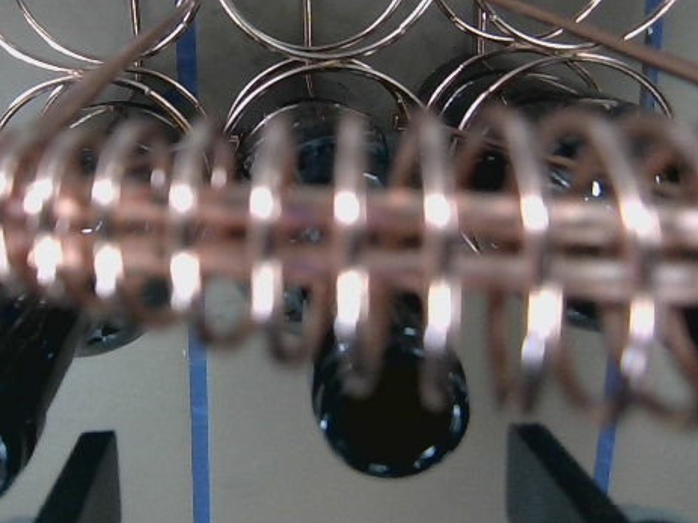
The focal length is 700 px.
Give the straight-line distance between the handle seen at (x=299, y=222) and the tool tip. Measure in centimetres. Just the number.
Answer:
5.6
